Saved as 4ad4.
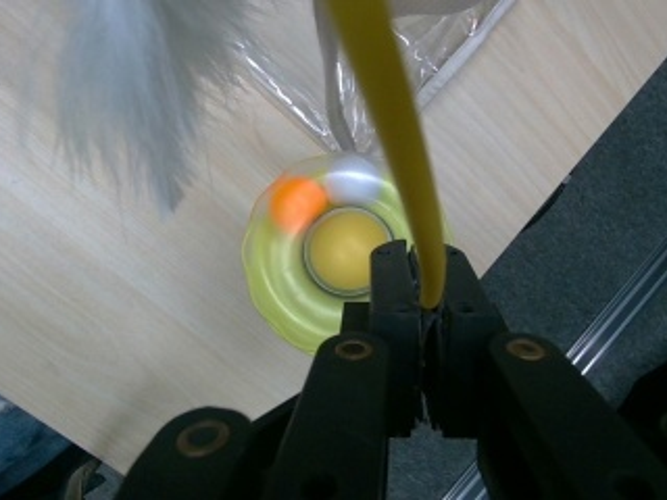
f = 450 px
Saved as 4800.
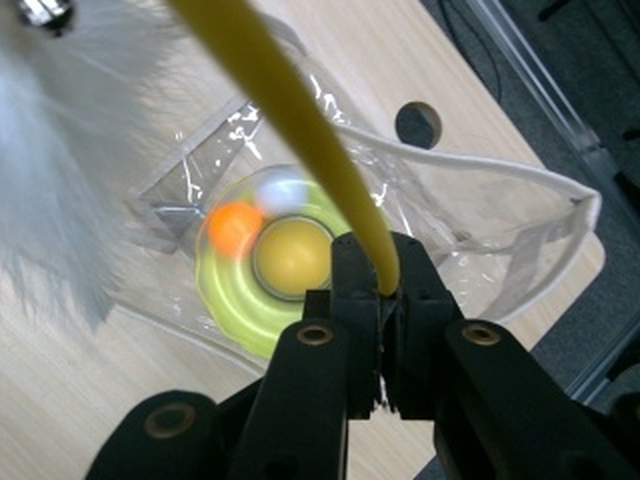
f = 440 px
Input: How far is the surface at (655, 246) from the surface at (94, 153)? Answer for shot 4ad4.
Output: 125.4cm.
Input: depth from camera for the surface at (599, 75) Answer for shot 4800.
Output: 123.0cm.
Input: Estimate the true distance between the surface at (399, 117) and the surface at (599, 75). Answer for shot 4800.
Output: 114.1cm.
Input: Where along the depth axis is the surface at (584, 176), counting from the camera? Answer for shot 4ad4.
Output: 105.0cm.
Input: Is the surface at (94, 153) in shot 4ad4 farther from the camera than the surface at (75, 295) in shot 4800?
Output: No.
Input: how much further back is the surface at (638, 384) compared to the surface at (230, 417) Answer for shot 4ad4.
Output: 103.5cm.
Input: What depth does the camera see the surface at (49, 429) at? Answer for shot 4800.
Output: 35.5cm.
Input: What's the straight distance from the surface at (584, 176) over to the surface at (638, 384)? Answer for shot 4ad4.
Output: 55.9cm.
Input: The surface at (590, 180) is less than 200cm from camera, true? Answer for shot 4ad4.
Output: Yes.
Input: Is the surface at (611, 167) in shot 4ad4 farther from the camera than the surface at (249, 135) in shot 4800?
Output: Yes.
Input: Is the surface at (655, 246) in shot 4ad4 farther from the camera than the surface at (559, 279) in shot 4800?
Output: Yes.
